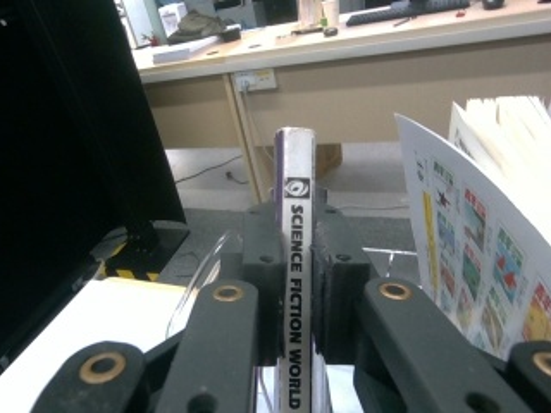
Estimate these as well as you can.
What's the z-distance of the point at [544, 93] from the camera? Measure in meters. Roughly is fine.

1.3 m

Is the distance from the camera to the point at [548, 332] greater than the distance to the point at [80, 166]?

no

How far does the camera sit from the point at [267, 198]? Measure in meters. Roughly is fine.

1.9 m

